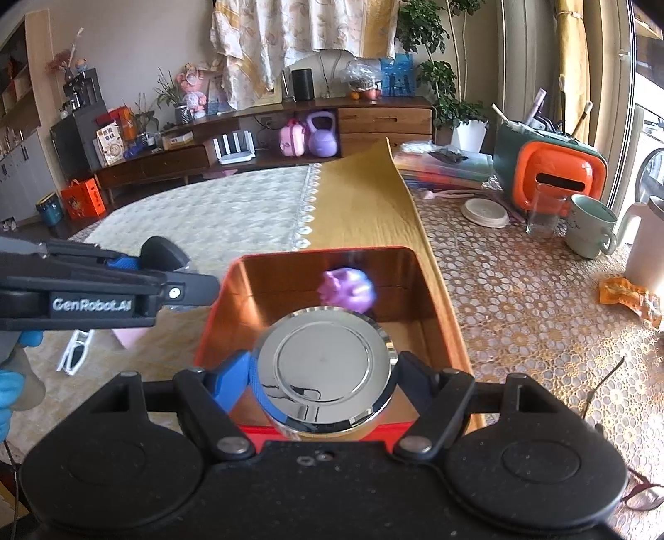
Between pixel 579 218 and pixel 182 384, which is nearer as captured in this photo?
pixel 182 384

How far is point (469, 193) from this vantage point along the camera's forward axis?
20.09 inches

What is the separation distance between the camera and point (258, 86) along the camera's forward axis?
160.5 cm

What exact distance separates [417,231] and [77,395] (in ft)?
1.610

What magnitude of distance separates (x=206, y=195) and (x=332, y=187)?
0.275 meters

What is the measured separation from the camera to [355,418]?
0.360 ft

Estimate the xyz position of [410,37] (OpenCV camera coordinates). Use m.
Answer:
(0.445, -1.310, 1.211)

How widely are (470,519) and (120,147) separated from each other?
2752mm

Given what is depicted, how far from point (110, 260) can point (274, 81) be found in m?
1.869

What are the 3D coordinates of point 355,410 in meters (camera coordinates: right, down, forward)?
(0.011, 0.049, 0.112)

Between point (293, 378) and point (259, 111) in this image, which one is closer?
point (293, 378)

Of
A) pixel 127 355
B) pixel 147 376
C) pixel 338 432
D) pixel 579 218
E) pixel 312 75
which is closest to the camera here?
pixel 338 432

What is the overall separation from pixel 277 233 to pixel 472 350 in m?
0.318

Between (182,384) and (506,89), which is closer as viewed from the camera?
(182,384)

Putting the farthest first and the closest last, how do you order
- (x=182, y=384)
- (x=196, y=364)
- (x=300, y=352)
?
(x=196, y=364), (x=300, y=352), (x=182, y=384)

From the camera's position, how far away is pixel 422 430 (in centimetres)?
6.1

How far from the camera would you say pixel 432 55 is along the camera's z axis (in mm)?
1300

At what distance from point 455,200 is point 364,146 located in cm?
121.9

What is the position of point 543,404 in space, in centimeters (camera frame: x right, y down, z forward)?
(6.2, 3.4, 6.7)

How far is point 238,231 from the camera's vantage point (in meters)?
0.476

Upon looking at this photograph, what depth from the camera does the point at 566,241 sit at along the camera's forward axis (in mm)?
376

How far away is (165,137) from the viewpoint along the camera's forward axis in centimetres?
169.8

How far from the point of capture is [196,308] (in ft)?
1.137
